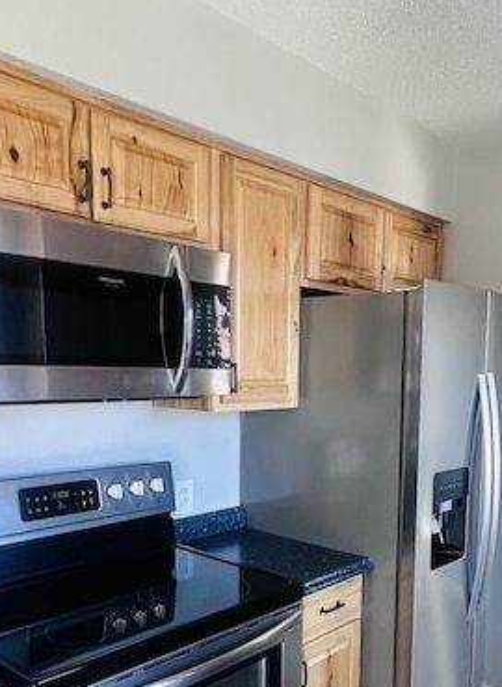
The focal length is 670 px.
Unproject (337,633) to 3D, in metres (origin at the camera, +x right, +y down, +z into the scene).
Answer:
(0.28, 0.95, 2.04)

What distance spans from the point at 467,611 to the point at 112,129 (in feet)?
6.21

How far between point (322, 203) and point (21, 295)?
1.17 m

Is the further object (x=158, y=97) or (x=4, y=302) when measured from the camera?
(x=158, y=97)

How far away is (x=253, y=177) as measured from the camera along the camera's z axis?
224cm

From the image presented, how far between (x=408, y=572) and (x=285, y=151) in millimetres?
1396

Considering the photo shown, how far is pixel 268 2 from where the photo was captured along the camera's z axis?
2.02 metres

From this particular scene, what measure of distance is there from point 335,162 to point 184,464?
1.17 metres

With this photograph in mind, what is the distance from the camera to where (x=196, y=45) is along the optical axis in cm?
204

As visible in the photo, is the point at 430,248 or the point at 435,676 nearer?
the point at 435,676

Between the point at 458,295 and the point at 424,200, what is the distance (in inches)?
31.1

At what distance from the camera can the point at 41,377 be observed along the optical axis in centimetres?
167

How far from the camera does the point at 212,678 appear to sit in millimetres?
1590

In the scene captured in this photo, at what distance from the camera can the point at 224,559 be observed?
2.14m

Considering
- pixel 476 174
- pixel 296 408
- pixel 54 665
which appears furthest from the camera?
pixel 476 174

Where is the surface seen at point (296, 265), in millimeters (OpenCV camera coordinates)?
(172, -242, 2346)

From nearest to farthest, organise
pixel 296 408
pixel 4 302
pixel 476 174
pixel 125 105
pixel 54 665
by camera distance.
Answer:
pixel 54 665, pixel 4 302, pixel 125 105, pixel 296 408, pixel 476 174

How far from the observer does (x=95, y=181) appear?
1881mm

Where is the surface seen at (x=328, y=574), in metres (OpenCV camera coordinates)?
(0.24, 0.73, 1.99)

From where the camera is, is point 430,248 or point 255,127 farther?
point 430,248

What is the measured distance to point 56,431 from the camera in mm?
2122

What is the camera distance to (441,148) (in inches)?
116

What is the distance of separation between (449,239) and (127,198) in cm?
162
